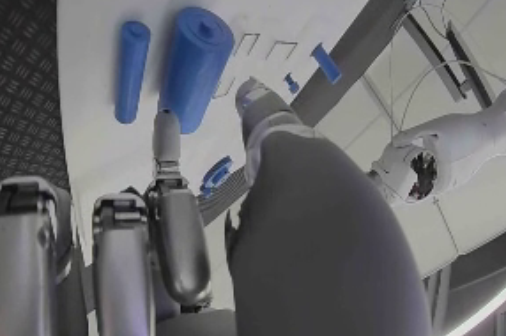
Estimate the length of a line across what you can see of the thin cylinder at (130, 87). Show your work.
Actual size ≈ 4.9 cm
Edge pixels: (128, 123), (135, 21)
Size in the image = √((135 − 128)² + (123 − 21)²) = 102 px
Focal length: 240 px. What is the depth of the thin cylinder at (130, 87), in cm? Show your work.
Depth = focal length × actual size / size in the image = 240 × 4.9 / 102 = 11.5 cm
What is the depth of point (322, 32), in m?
0.264
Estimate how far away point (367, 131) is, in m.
1.275
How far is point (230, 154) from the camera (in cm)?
40.7
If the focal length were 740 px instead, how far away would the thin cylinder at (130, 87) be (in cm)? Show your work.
Depth = focal length × actual size / size in the image = 740 × 4.9 / 102 = 35.5 cm
